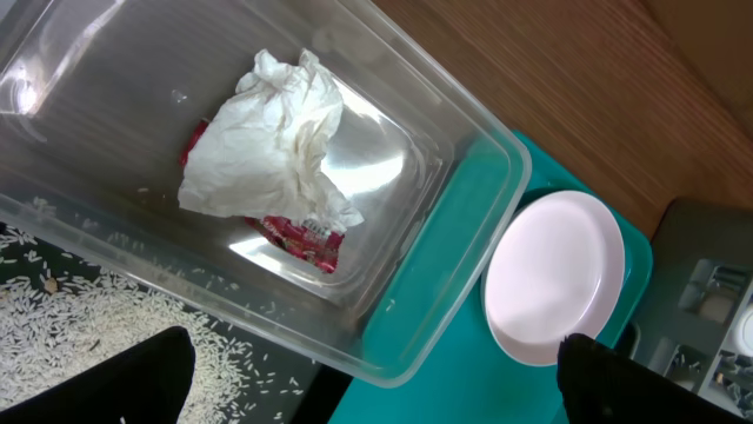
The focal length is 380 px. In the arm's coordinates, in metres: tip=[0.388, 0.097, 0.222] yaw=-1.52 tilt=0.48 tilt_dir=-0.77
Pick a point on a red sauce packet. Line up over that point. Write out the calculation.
Red sauce packet: pixel (307, 240)
Where the gripper would land: (283, 226)
Offset right in the image ~ 0.017 m
Offset up in the image ~ -0.012 m
Image right, in the arm's axes = (cos(yaw), sin(yaw)) = (cos(-1.52), sin(-1.52)) = (0.051, -0.999)
Image up, in the arm's axes = (-sin(yaw), cos(yaw)) = (0.999, 0.051)
Move = offset right * image right + offset up * image up = 0.017 * (0.051, -0.999) + (-0.012) * (0.999, 0.051) = (-0.011, -0.018) m
Target = tip + move = (0.388, 0.097) + (-0.011, -0.018) = (0.377, 0.079) m
Length of the move = sqrt((-0.011)**2 + (-0.018)**2) = 0.021 m
Lined up before moving (within 0.02 m)? 0.021 >= 0.02, so no
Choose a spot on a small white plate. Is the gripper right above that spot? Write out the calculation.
Small white plate: pixel (553, 276)
Where the gripper would land: (283, 226)
Offset right in the image ~ 0.291 m
Offset up in the image ~ -0.078 m
Image right, in the arm's axes = (cos(yaw), sin(yaw)) = (cos(-1.52), sin(-1.52)) = (0.051, -0.999)
Image up, in the arm's axes = (-sin(yaw), cos(yaw)) = (0.999, 0.051)
Move = offset right * image right + offset up * image up = 0.291 * (0.051, -0.999) + (-0.078) * (0.999, 0.051) = (-0.063, -0.295) m
Target = tip + move = (0.388, 0.097) + (-0.063, -0.295) = (0.325, -0.198) m
Length of the move = sqrt((-0.063)**2 + (-0.295)**2) = 0.302 m
Lined up (within 0.02 m)? 0.302 >= 0.02, so no
